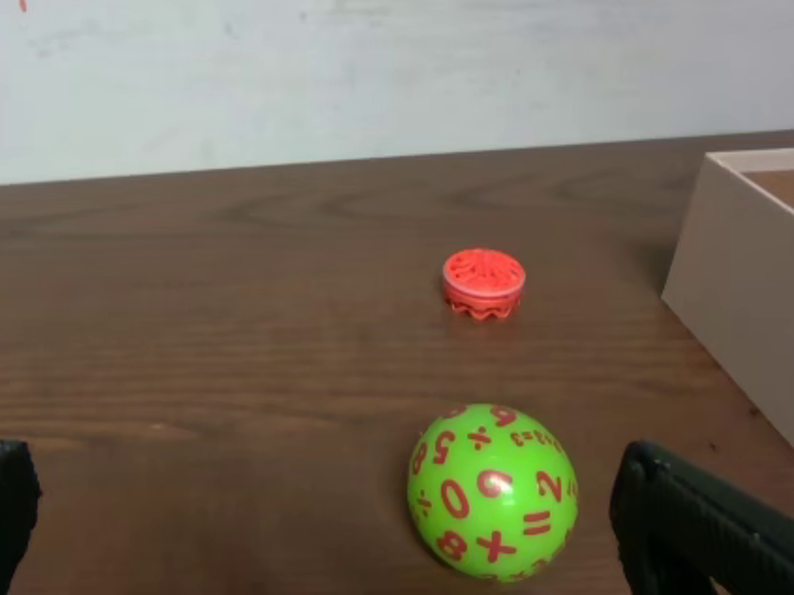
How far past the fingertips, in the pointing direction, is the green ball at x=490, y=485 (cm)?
around 8.6 centimetres
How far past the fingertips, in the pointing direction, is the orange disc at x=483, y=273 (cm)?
around 27.7 centimetres
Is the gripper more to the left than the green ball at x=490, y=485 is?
yes
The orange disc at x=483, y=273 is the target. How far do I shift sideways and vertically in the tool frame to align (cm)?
10.8 centimetres right and 10.8 centimetres down
